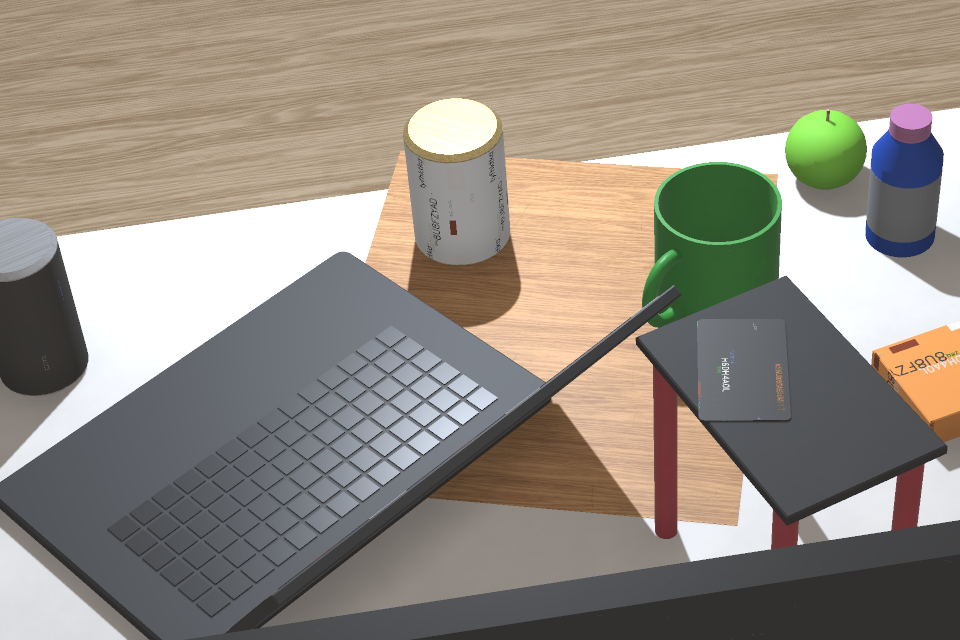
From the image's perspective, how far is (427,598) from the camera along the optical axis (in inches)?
54.57

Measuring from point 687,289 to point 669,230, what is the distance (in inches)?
1.97

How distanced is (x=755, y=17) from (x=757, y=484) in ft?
6.65

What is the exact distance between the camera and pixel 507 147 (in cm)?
296.6

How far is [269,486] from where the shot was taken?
1449mm

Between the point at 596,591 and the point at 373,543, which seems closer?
the point at 596,591

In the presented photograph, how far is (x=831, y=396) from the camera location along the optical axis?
4.122ft

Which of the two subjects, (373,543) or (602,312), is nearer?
(373,543)

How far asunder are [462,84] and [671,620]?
84.66 inches

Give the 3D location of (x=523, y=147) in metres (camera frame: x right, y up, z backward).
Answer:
(0.061, 0.241, -2.963)

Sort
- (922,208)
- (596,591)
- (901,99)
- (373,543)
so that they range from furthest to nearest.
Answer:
(901,99), (922,208), (373,543), (596,591)

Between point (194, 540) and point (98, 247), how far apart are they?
1.100 feet

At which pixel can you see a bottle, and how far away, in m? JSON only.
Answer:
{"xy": [904, 184], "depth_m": 1.544}

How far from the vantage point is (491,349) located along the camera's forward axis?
1.53 meters

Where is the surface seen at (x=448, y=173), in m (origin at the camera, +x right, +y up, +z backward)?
(-0.023, 0.107, -1.549)

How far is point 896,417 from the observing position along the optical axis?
124.1cm

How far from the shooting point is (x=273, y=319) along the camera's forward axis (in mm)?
1570

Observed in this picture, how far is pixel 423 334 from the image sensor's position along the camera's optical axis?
60.95 inches
